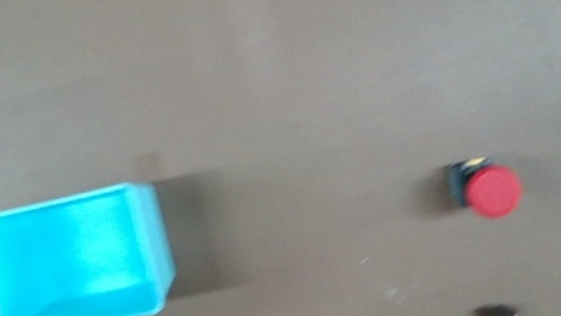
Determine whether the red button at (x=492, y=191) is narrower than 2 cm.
No.
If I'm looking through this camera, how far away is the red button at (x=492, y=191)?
Roughly 16.0 in.
